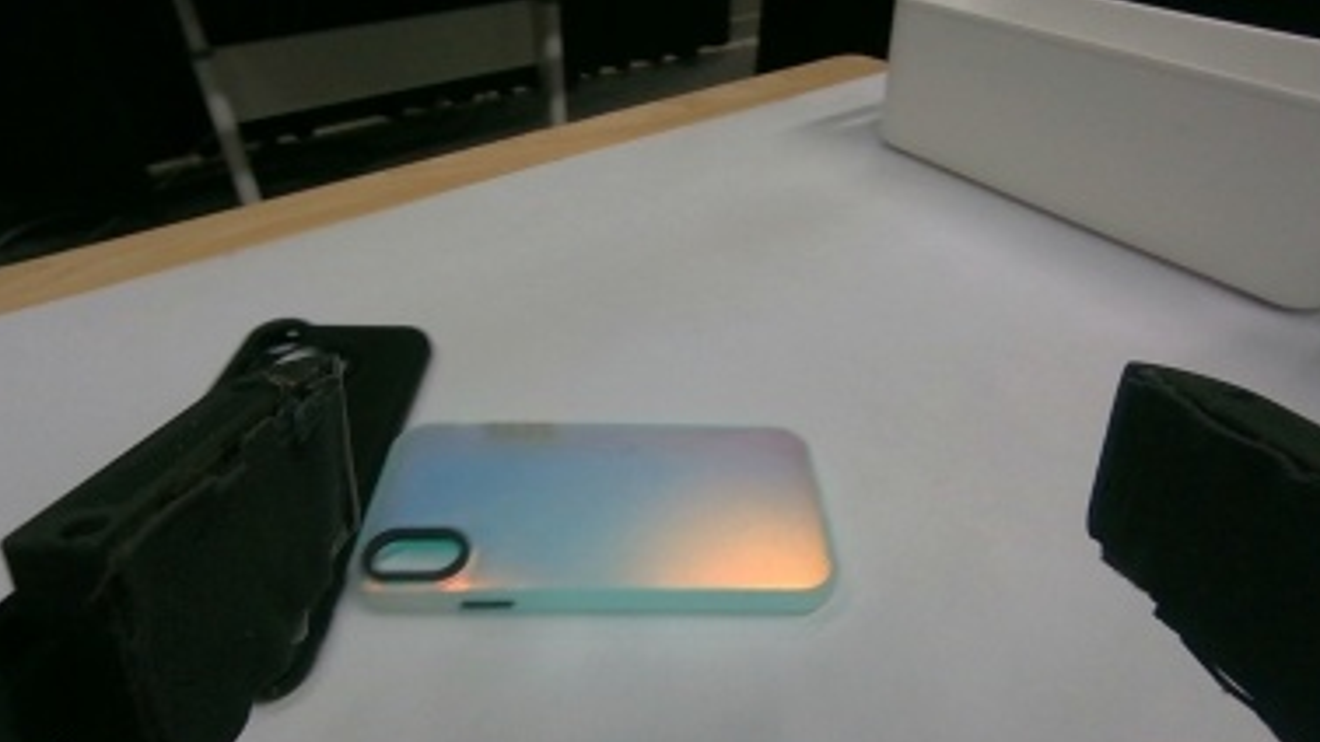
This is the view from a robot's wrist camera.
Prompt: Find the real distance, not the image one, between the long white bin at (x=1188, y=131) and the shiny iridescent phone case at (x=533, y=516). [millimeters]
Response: About 345 mm apart.

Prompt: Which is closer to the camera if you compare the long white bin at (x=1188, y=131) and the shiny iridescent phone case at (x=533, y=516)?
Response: The shiny iridescent phone case is closest.

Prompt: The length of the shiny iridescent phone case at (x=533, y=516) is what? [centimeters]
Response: About 14.2 cm.

